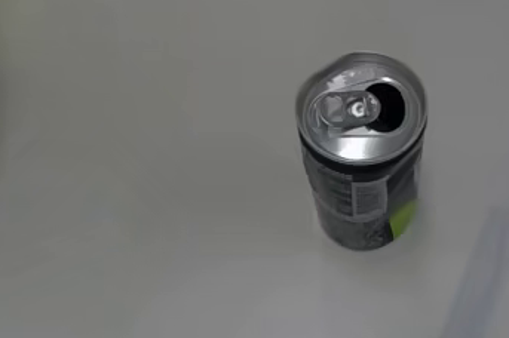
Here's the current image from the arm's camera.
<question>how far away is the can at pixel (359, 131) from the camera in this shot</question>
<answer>22.9 cm.</answer>
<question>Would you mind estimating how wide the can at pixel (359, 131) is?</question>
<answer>4.7 cm.</answer>
